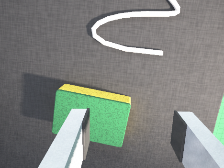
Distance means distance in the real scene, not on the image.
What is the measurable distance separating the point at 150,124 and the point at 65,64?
13.9 centimetres

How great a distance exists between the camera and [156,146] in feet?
0.879

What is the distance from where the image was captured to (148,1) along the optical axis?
0.218 m

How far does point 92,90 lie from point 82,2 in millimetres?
107

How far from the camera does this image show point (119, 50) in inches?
9.30

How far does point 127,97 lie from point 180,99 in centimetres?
6.9

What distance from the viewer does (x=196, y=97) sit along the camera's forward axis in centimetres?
24.3

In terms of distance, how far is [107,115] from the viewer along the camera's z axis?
228 millimetres

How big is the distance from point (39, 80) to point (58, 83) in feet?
0.084

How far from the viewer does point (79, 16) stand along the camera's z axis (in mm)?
230

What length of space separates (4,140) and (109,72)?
0.191m

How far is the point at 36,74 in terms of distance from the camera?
0.255 m

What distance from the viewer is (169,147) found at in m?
0.266

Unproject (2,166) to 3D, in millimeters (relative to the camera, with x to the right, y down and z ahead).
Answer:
(-170, 128, 303)

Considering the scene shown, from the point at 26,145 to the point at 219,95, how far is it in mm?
278

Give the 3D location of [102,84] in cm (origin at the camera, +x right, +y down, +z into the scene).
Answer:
(-1.3, 0.0, 25.0)

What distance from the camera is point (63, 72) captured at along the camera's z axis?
0.251 metres

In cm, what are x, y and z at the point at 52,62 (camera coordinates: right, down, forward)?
(-7.6, -2.8, 24.9)
